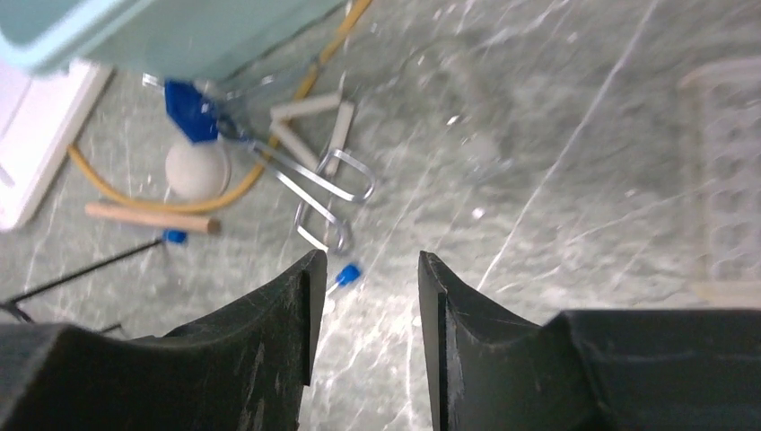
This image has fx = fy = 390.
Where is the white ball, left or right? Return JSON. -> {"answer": "left"}
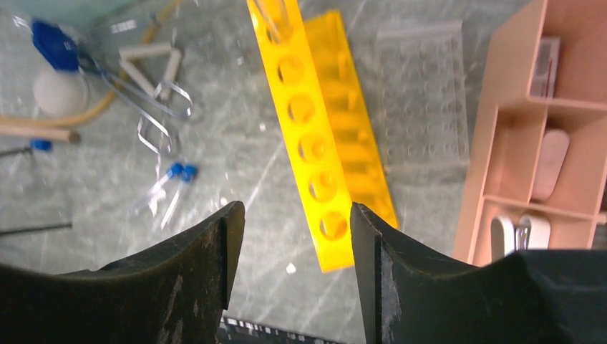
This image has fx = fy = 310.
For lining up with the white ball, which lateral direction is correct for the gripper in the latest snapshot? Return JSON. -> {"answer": "left"}
